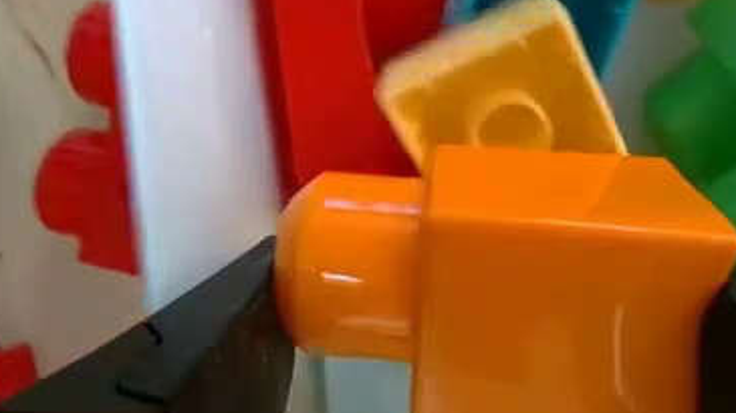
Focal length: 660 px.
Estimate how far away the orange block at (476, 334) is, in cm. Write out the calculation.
Actual size ≈ 5.4 cm
Opposite edges: (288, 326), (697, 345)
Size in the image = √((697 - 288)² + (345 - 326)²) = 409 px
Depth = focal length · actual size / size in the image = 660 · 5.4 / 409 = 8.7 cm
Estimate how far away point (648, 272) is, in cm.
7.9
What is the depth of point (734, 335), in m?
0.08
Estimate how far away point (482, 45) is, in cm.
11.0
